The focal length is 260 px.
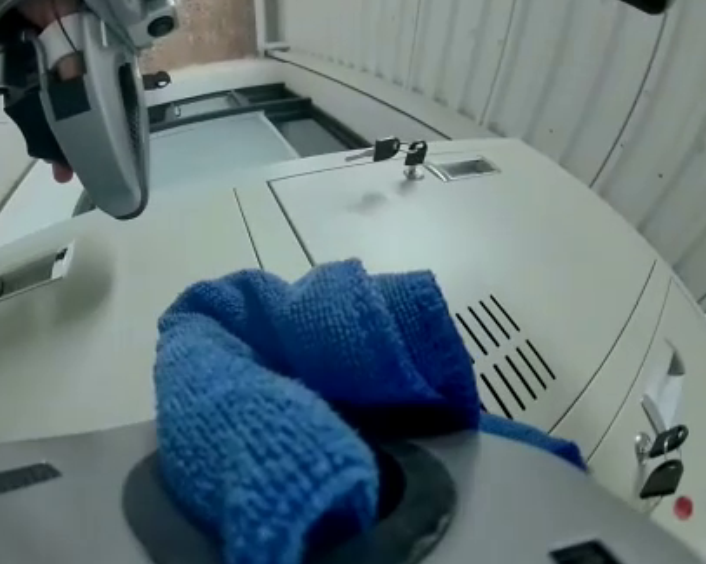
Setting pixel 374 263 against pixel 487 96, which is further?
pixel 487 96

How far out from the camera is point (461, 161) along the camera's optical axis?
28.9 centimetres

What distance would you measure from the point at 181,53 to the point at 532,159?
12.495 ft

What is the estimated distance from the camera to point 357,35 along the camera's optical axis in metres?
1.761

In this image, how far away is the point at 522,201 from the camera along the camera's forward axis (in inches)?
10.13

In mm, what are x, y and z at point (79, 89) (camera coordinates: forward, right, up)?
(55, -109, 80)

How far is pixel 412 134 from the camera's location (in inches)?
60.84

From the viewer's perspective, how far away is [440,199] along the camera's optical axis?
231 millimetres

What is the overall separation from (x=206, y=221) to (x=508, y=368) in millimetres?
219

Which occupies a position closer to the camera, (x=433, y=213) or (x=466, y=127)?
(x=433, y=213)

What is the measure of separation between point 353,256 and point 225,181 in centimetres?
14.0

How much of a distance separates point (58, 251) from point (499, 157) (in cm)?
49.8

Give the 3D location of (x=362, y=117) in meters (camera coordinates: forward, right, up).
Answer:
(1.840, 0.116, 1.266)

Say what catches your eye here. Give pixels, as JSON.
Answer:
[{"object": "cloth", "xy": [296, 390]}]

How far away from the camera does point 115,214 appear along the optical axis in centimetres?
10.0

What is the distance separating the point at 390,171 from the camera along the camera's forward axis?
0.250 m

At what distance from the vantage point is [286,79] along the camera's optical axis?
8.255 ft
